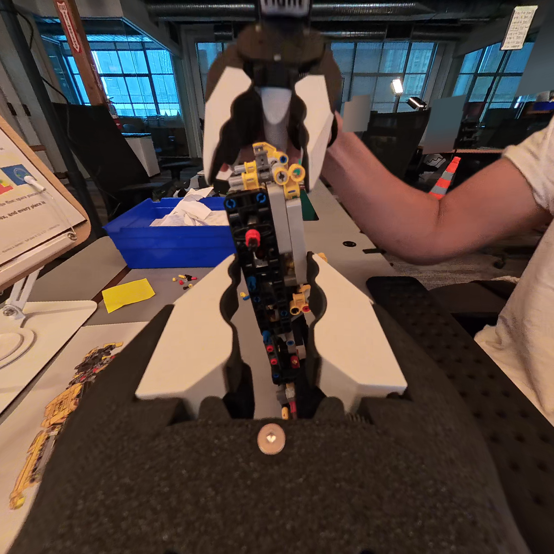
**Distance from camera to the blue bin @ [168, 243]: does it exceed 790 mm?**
no

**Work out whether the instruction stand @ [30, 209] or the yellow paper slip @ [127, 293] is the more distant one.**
Farther: the yellow paper slip

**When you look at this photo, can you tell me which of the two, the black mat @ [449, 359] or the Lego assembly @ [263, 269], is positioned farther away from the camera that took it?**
It would be the black mat.

